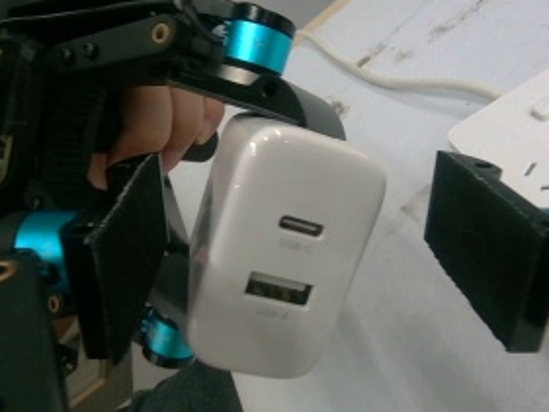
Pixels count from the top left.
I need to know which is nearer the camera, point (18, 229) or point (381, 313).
point (18, 229)
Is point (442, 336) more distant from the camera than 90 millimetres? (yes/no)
Yes
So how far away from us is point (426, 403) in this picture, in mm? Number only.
181
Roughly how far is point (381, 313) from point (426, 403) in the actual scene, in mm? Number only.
49
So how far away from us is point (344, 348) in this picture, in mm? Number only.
219
